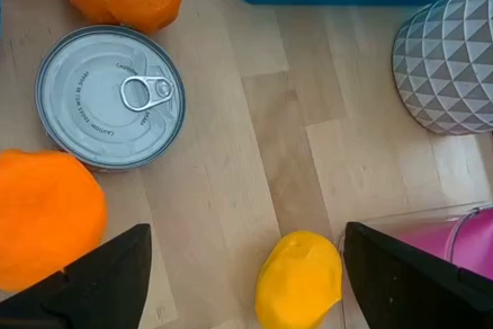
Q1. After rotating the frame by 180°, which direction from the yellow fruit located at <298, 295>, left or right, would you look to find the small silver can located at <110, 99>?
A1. right

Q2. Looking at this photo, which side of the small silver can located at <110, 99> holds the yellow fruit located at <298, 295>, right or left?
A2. right

